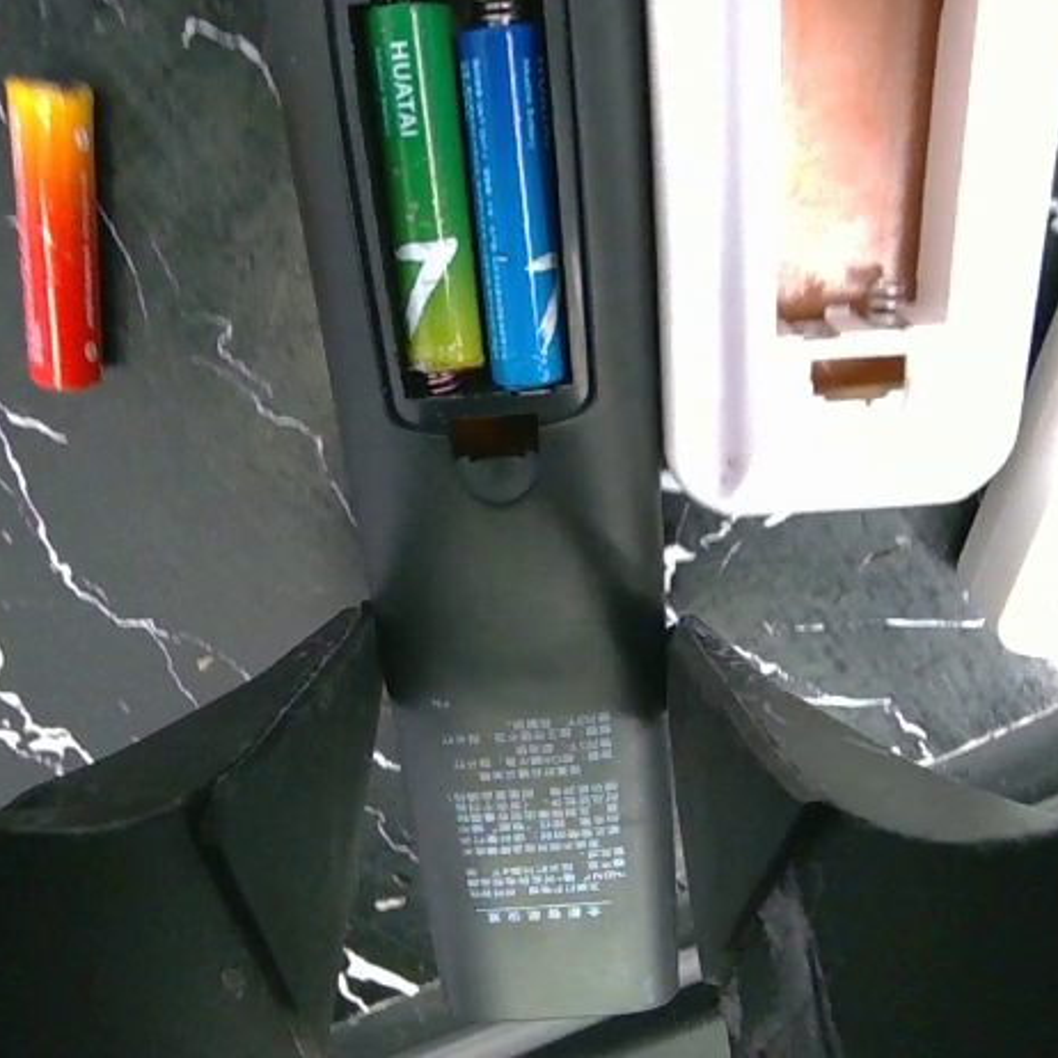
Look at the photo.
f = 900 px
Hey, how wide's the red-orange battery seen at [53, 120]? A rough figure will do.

My estimate is 10 mm.

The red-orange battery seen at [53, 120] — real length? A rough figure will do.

My estimate is 43 mm.

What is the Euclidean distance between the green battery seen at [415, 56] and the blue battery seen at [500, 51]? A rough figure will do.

Estimated: 10 mm.

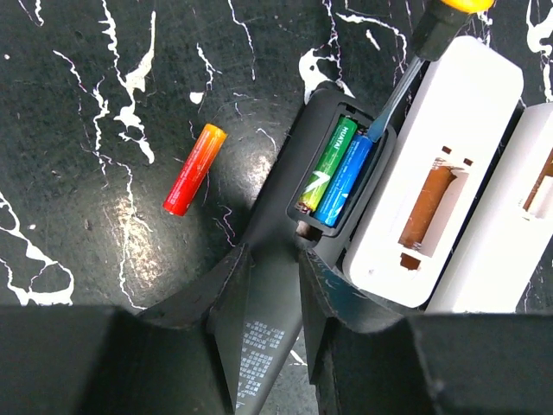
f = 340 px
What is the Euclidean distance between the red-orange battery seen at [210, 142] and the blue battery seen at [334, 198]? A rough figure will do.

Estimated: 60 mm.

